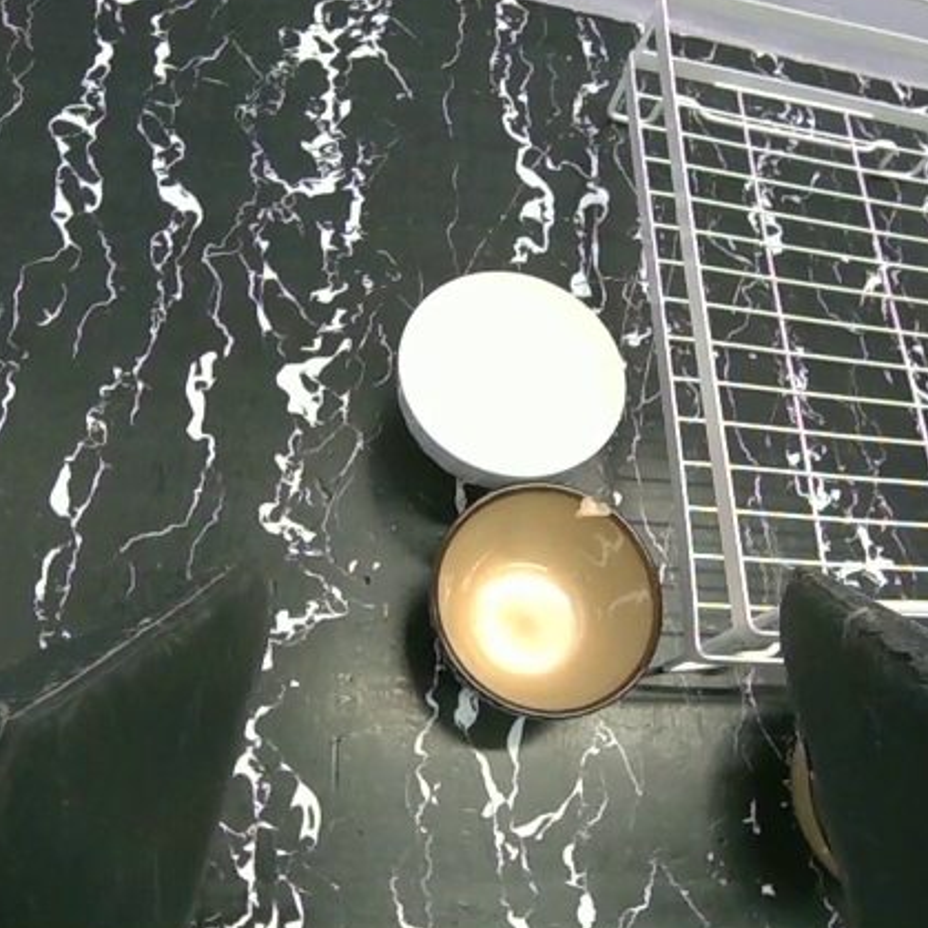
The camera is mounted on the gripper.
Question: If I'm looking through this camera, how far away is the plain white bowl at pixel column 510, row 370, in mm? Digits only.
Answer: 441

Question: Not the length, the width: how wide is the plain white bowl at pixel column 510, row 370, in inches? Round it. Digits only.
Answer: 5

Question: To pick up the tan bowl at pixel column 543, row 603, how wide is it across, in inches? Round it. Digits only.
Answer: 4

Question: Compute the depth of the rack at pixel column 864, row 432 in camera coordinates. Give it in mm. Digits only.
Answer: 565

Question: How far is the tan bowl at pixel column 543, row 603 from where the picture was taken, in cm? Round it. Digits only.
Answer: 45

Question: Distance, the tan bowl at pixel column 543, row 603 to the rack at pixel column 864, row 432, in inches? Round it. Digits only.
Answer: 10

